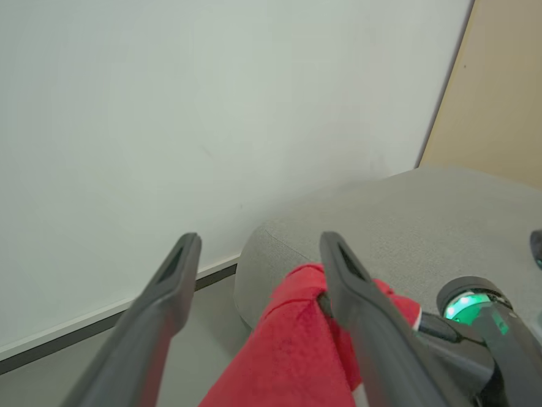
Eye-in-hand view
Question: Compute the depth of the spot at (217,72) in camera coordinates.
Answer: about 68.8 cm

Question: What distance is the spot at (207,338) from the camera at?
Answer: about 77.2 cm

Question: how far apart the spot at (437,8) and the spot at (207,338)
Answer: about 150.1 cm

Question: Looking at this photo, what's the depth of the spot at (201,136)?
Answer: about 71.5 cm

